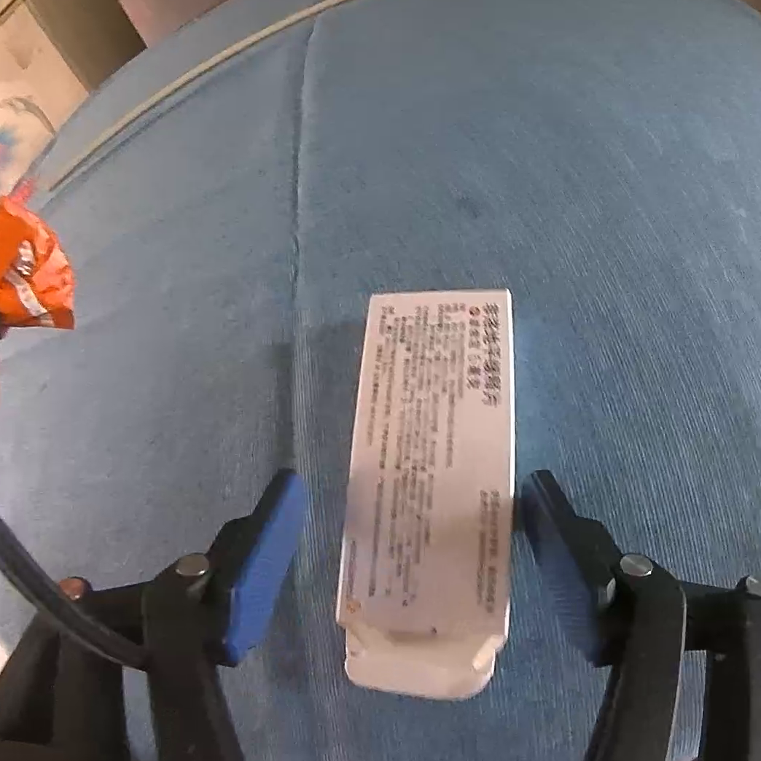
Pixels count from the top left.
- Edge to edge, how wide is the white printed carton located at [431, 487]?
- 4.3 centimeters
- Which is closer to where the photo was taken from, the white printed carton located at [431, 487] or the table located at [657, 210]?
- the white printed carton
